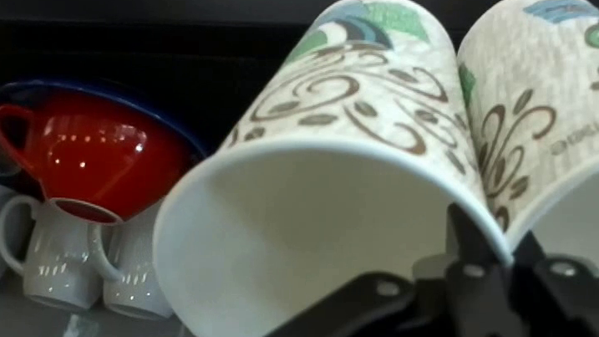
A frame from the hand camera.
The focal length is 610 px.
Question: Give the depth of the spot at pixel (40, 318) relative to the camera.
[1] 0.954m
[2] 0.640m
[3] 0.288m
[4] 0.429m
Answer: 2

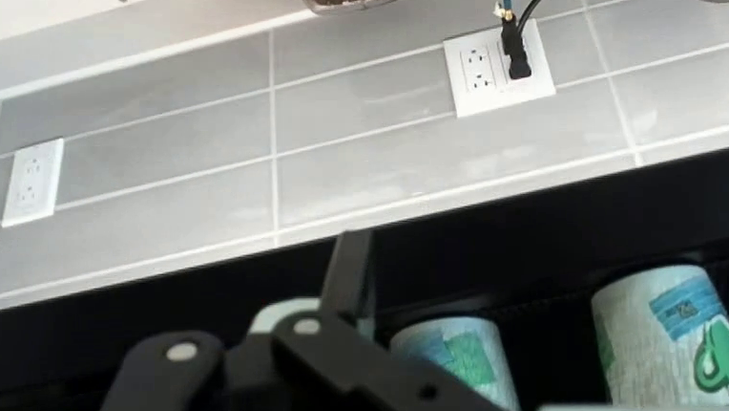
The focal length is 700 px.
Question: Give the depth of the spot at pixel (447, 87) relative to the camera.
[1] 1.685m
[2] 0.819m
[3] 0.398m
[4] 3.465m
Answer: 2

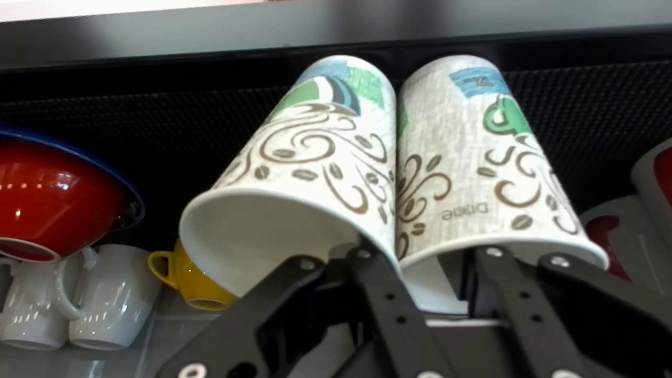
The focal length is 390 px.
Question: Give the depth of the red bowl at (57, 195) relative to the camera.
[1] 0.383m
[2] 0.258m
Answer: 2

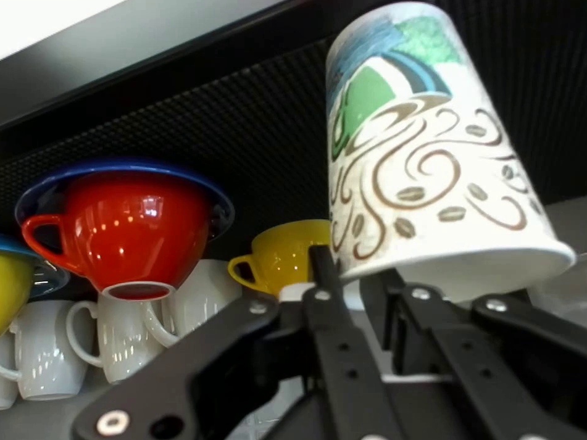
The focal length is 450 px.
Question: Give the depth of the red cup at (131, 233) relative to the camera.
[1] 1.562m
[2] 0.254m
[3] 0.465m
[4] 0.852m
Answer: 2

